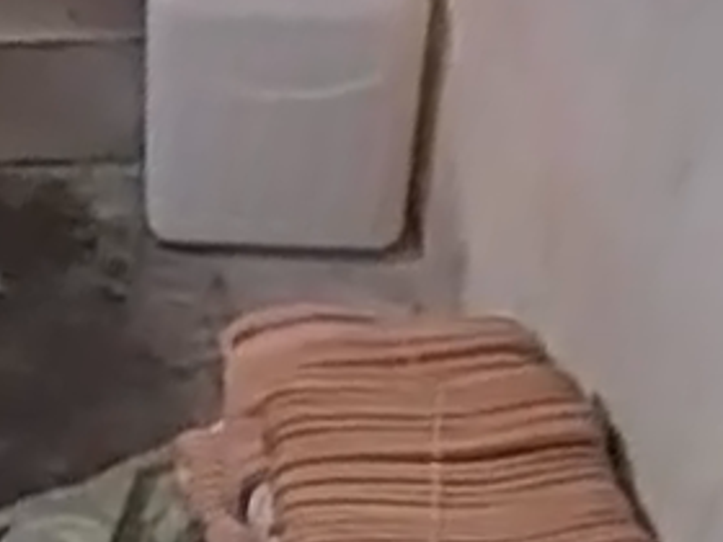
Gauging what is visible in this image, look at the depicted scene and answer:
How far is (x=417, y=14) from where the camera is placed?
187.7cm

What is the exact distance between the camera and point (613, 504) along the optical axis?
1363mm

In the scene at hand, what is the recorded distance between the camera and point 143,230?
6.719ft

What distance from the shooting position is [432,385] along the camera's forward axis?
4.777 feet

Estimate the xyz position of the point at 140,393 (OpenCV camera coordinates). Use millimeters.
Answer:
(-201, 112, 1792)

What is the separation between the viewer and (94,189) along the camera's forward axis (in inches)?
82.86

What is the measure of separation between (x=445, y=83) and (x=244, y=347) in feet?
1.35

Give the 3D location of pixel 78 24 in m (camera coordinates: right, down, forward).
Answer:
(-0.296, -0.260, 2.060)

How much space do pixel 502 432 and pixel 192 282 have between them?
668mm

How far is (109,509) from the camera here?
1.75 meters

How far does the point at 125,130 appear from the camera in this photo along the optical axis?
207.1cm

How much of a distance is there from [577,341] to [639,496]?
0.52 metres

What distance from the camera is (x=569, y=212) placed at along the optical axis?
182.2 cm

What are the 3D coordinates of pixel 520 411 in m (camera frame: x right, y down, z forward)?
(0.112, 0.100, 1.420)

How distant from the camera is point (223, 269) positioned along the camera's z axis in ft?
6.62

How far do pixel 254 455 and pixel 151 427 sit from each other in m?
0.32
